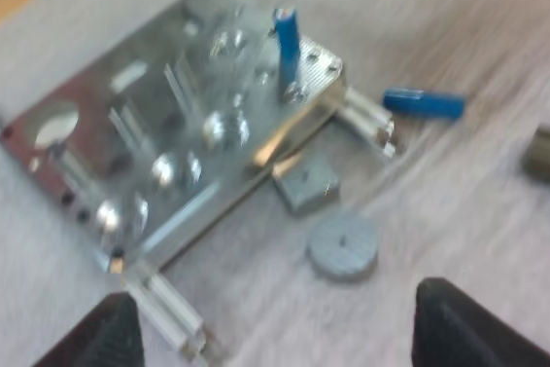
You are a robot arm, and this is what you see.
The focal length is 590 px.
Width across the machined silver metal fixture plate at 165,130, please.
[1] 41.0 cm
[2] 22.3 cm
[2]
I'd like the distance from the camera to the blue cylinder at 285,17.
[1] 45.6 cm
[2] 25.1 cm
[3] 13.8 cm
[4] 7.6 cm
[1]
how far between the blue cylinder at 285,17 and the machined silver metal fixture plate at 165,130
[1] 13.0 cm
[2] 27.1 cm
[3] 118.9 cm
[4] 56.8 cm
[1]
